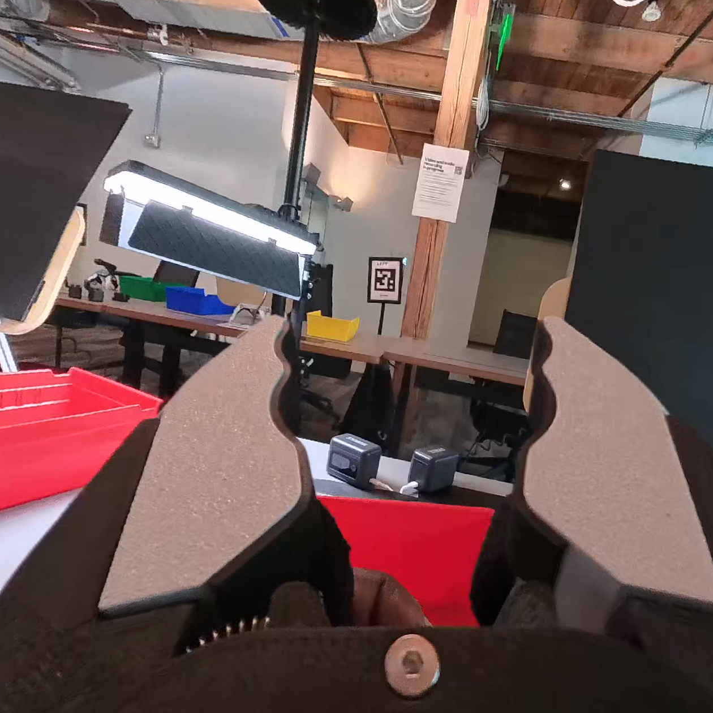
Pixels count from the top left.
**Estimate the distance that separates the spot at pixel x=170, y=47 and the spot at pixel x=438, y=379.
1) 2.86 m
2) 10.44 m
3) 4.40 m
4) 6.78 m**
3) 4.40 m

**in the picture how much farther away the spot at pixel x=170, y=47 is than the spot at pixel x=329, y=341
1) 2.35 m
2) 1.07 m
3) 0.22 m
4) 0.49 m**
1) 2.35 m

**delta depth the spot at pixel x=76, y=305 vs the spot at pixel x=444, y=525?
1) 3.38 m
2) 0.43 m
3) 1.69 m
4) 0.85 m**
3) 1.69 m

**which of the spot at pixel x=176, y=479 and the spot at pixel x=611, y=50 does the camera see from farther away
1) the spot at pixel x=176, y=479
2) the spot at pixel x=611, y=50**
2) the spot at pixel x=611, y=50

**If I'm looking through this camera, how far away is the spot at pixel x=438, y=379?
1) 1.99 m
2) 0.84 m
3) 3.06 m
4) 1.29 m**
1) 1.99 m

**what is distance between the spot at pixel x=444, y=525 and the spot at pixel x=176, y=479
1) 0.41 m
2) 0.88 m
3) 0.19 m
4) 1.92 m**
1) 0.41 m

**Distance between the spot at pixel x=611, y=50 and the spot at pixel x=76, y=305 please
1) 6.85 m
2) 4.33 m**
2) 4.33 m

